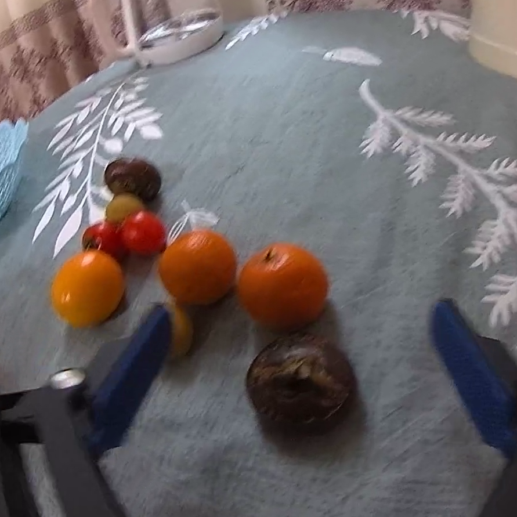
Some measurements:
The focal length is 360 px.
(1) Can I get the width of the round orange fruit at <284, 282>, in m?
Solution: 0.038
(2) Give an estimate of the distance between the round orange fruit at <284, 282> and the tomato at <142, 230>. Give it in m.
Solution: 0.101
